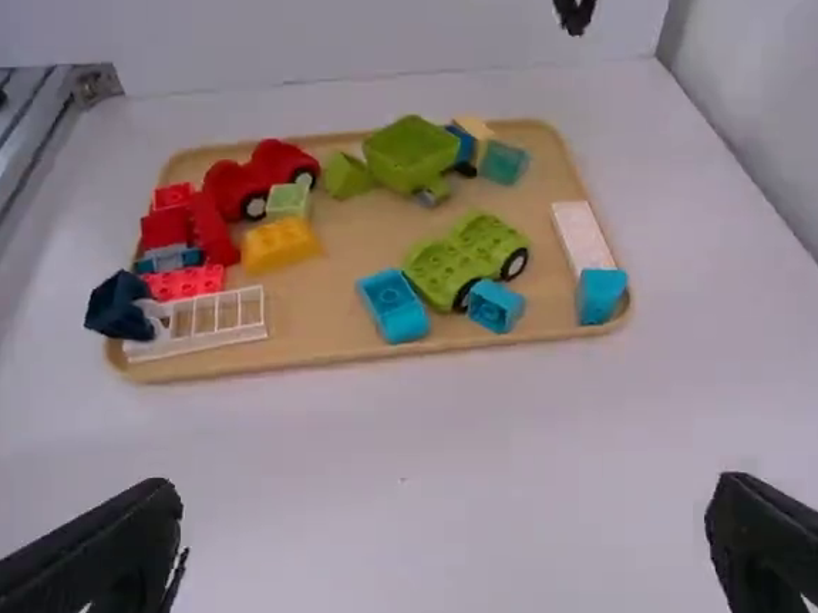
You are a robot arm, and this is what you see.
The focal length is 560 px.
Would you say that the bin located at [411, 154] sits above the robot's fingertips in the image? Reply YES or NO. YES.
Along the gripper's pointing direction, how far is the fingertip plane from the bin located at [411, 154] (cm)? Along the tool axis, the bin located at [411, 154] sits beyond the tool tip by 41.1 centimetres.
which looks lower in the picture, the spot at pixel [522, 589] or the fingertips The spot at pixel [522, 589] is lower in the picture.
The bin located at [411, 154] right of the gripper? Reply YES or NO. NO
